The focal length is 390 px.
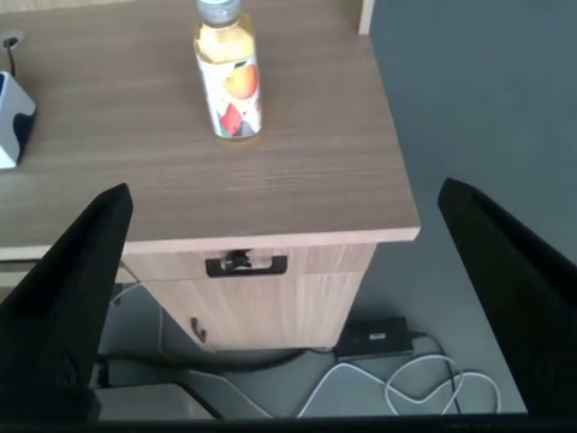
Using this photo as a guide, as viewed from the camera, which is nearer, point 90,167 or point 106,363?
point 90,167

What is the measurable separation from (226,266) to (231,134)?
168 mm

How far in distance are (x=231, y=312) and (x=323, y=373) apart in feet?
1.492

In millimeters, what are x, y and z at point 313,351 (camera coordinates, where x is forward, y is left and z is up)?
(1072, -65, -365)

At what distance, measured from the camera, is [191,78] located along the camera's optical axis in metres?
0.564

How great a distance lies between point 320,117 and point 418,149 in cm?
100.4

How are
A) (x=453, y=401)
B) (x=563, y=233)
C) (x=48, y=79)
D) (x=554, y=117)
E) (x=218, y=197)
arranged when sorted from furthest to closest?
(x=554, y=117) → (x=563, y=233) → (x=453, y=401) → (x=48, y=79) → (x=218, y=197)

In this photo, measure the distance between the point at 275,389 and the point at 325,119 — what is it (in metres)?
0.769

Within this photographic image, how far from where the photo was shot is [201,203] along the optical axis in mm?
455

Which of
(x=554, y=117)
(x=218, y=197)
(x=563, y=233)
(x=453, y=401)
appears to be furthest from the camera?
(x=554, y=117)

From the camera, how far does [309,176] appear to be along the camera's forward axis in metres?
0.478

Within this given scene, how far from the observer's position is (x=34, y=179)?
471 millimetres

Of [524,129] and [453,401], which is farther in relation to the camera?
[524,129]

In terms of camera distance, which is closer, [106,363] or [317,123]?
[317,123]

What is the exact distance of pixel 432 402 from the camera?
3.322 feet

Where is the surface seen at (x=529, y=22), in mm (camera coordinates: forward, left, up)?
(1840, -1063, 863)

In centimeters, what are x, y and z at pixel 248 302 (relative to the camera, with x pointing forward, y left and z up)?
(67.3, 7.0, -14.8)

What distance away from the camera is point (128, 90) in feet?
1.812

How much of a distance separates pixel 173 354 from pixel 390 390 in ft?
1.874

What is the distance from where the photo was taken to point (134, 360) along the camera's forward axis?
103.5cm

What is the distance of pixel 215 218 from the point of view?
44.6 cm

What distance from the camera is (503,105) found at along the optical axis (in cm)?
156.8

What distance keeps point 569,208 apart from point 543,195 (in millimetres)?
79
